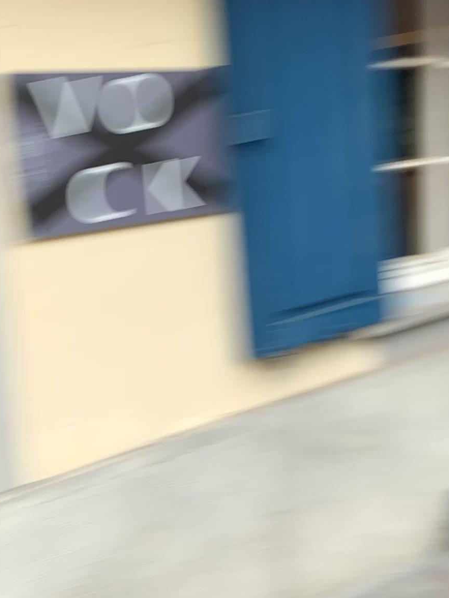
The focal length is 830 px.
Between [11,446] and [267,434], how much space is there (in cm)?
80

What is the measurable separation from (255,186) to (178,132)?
0.28 m

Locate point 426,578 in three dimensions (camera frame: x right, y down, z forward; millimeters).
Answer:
(681, 939, 2851)

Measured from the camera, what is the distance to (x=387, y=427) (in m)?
2.81

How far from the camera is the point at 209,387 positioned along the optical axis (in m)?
2.34

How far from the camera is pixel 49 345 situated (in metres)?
2.01

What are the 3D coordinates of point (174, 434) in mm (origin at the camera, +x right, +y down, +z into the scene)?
(-136, 366, 2268)

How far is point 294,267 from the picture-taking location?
2.43m

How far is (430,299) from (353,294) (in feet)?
1.61

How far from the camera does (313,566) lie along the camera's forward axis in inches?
105

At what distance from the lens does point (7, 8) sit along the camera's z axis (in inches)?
73.0

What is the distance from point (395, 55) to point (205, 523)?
1788mm

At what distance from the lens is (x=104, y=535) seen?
2147 millimetres

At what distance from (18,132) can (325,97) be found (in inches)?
38.0

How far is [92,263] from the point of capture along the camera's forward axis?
6.76 feet

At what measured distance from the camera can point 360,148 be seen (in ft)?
8.35

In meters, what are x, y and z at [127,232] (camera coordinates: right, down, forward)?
(-0.25, -0.17, 2.11)
